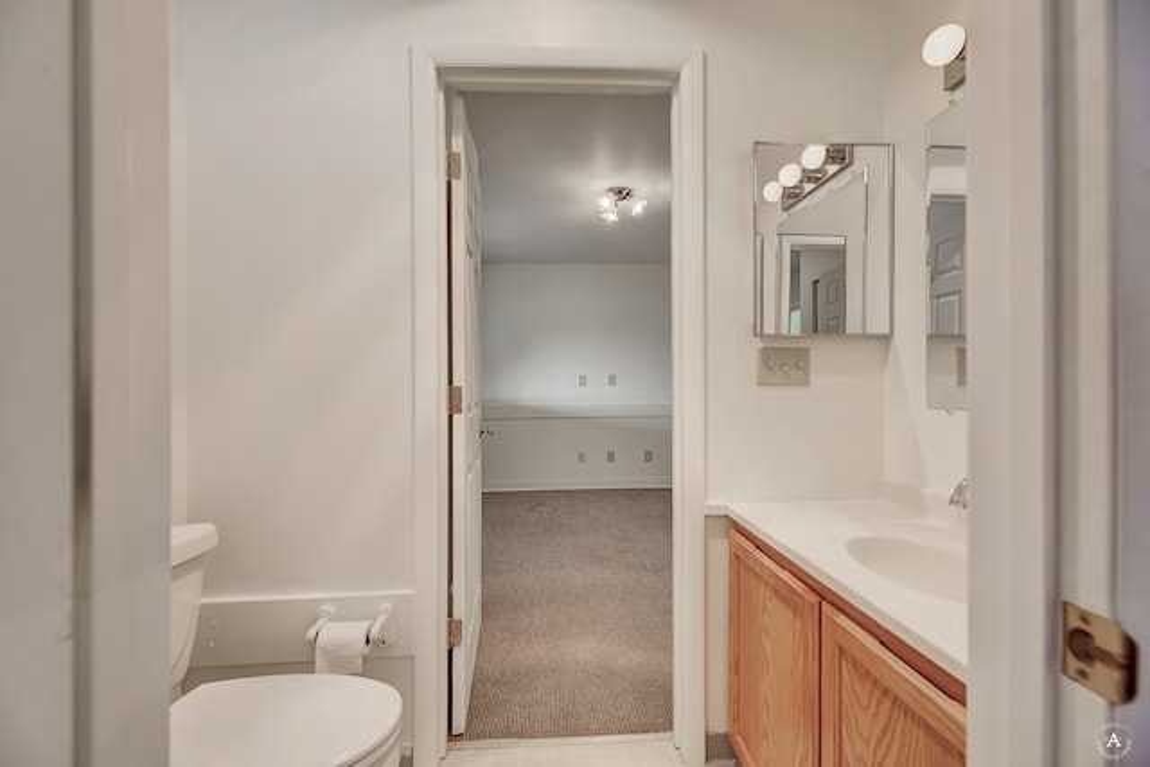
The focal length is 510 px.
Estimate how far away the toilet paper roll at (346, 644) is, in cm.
134.3
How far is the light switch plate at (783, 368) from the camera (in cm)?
156.1
